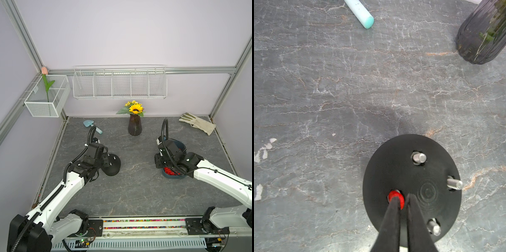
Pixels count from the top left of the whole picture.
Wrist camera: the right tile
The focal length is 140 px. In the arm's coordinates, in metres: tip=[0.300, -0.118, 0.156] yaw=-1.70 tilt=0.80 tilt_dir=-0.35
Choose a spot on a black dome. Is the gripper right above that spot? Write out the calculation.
Black dome: pixel (426, 175)
Spot straight below the gripper: (380, 185)
Offset right in the picture ~ 0.030 m
Offset up in the picture ~ 0.017 m
Picture right, in the arm's axes = (cos(yaw), sin(yaw)) = (cos(-1.70), sin(-1.70)) = (-0.129, -0.992)
Picture up, in the arm's axes = (-sin(yaw), cos(yaw)) = (0.992, -0.129)
Move = offset right * picture right + offset up * picture up = 0.030 * (-0.129, -0.992) + 0.017 * (0.992, -0.129) = (0.013, -0.032) m
Goal = tip + move = (0.300, -0.118) + (0.013, -0.032) = (0.313, -0.150) m
Length of the move = sqrt(0.013**2 + (-0.032)**2) = 0.035 m
Lined up (within 0.02 m)? 0.035 >= 0.02, so no
